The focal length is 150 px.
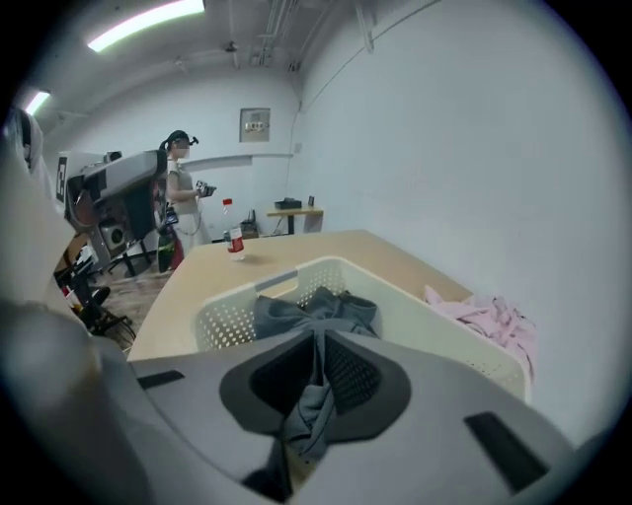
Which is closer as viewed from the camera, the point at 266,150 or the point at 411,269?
the point at 411,269

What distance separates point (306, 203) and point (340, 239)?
133.5 cm

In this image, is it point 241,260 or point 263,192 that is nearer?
point 241,260

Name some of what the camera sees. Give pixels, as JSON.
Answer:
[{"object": "person", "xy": [181, 196]}]

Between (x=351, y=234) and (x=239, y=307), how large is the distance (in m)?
0.787

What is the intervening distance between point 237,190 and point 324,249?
230.0 centimetres

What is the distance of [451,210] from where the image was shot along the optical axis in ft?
1.537

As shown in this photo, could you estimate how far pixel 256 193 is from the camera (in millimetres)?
2320

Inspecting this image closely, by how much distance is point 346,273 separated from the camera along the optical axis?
28.4cm

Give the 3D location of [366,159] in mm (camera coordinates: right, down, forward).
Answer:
(328, -631, 872)

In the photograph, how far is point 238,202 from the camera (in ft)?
7.536

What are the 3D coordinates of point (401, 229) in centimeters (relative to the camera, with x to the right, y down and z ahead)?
(44.8, -13.1, 73.2)

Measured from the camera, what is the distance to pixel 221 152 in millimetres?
1821

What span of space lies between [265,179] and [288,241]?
2052 millimetres

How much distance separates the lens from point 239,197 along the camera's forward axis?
2268 mm

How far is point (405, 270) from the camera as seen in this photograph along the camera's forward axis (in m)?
0.545

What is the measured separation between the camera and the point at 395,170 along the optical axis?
0.692 meters

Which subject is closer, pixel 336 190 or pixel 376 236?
pixel 376 236
